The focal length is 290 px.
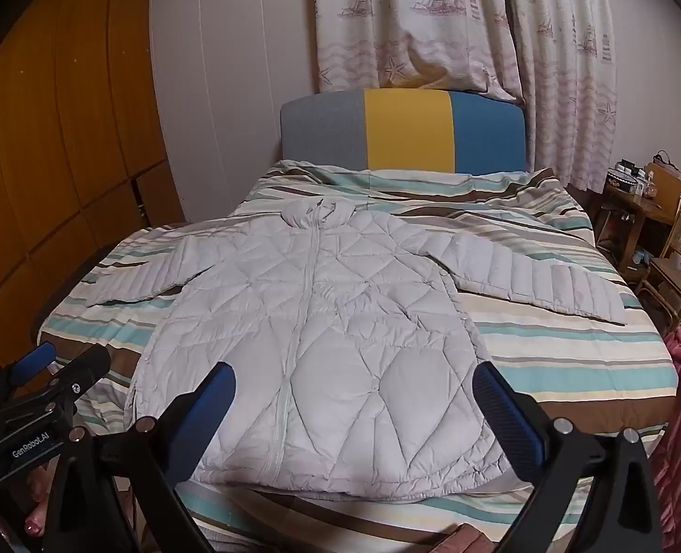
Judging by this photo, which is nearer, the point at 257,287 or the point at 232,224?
the point at 257,287

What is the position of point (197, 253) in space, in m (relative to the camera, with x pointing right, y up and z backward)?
(-0.306, 0.052, -0.562)

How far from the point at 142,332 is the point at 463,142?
4.271 ft

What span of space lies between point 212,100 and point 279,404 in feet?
5.668

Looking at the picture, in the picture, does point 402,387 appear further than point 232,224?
No

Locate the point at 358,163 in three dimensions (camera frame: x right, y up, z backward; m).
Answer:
(0.073, 0.487, -1.170)

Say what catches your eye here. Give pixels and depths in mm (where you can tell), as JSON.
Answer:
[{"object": "bed", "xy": [585, 346], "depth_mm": 331}, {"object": "pale grey quilted puffer jacket", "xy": [316, 346], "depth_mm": 356}, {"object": "cluttered desk", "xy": [636, 202]}]

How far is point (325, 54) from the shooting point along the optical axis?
1.073 metres

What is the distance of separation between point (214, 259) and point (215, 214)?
4.742ft

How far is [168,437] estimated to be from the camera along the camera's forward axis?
0.200 ft

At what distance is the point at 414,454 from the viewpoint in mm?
231

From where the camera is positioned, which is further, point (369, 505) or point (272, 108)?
point (272, 108)

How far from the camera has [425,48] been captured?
0.925 meters

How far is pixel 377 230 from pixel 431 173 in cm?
68.8

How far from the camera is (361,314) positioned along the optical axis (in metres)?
0.409

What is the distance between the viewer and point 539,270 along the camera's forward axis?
48.5 cm

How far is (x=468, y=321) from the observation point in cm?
38.2

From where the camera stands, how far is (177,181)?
5.544 ft
